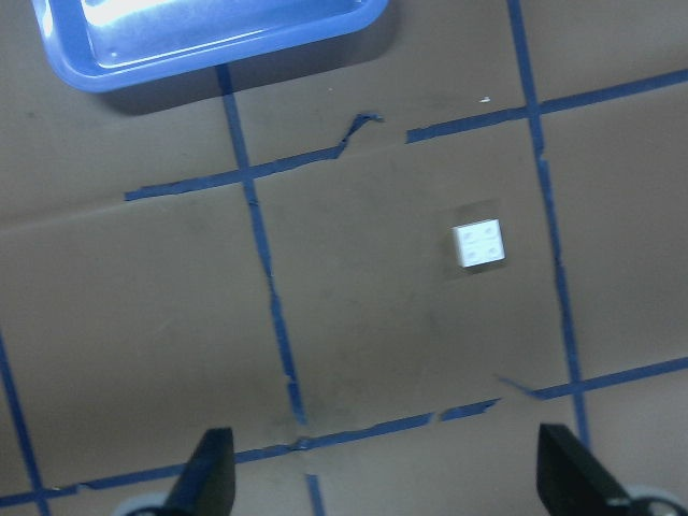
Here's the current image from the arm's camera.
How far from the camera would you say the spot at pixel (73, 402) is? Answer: 43 centimetres
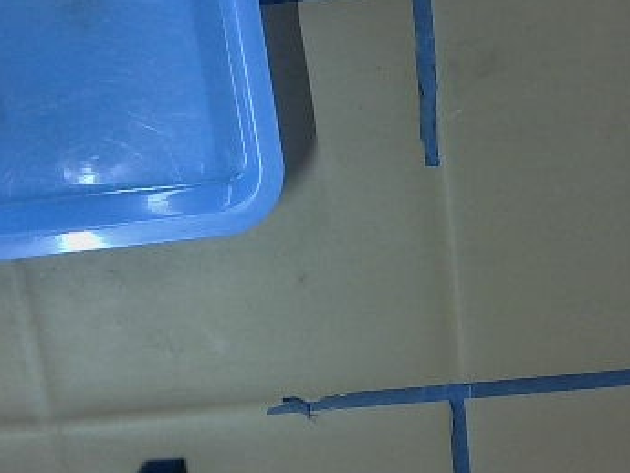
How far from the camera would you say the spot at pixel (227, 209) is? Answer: 46 centimetres
